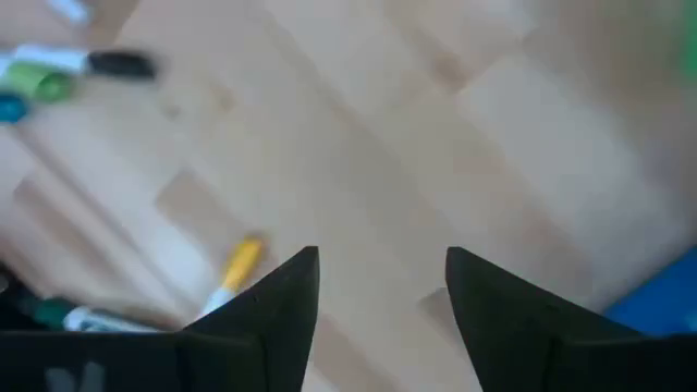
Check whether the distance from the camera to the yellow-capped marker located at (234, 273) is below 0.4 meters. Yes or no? yes
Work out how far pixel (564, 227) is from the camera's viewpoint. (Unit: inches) It's 7.0 inches away.
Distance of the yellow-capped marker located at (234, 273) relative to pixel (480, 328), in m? Estimated: 0.166 meters.
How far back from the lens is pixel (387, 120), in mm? It's about 179 millimeters away.
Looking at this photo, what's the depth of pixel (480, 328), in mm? About 83 millimeters.
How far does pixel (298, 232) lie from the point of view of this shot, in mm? Looks like 208 millimeters.
